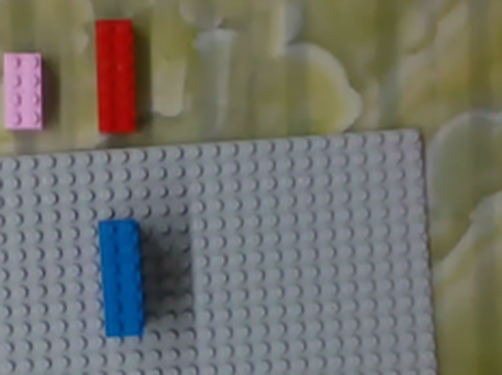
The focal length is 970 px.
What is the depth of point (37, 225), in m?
0.418
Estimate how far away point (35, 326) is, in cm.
41.8
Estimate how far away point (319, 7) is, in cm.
42.2
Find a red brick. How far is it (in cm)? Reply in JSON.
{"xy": [117, 74], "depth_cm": 41.2}
